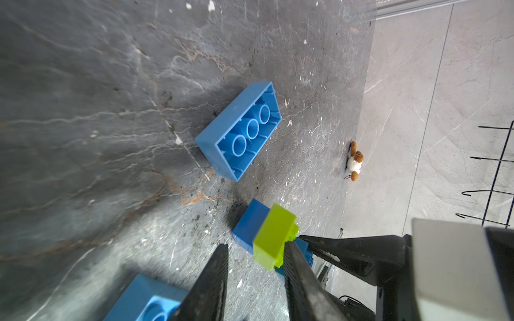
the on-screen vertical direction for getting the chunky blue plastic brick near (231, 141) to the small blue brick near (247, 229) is down
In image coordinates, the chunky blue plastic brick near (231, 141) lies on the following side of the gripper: left.
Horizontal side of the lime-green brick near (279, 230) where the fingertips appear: left
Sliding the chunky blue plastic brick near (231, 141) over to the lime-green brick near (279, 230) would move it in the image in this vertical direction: down.
